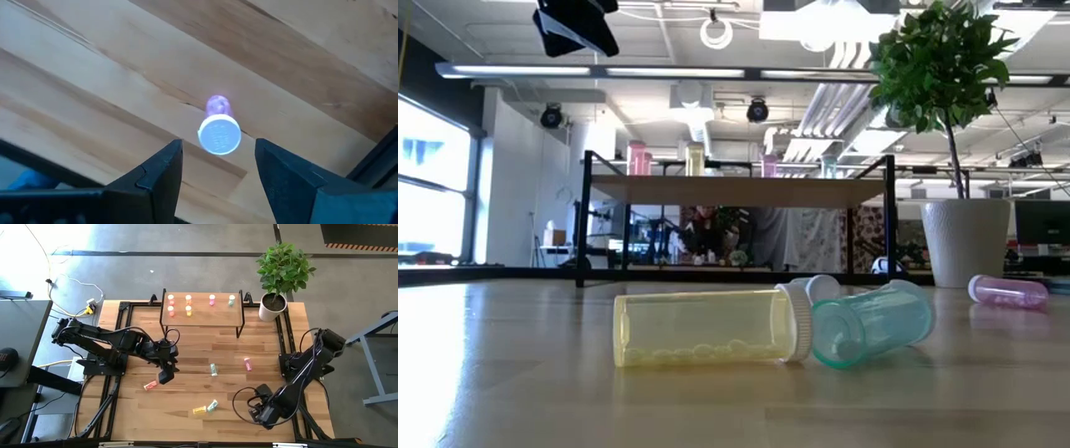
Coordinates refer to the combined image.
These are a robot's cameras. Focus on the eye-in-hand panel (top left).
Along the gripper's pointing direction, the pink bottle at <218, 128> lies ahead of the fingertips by 11 millimeters.
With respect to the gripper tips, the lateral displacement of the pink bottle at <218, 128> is 2 millimeters left.
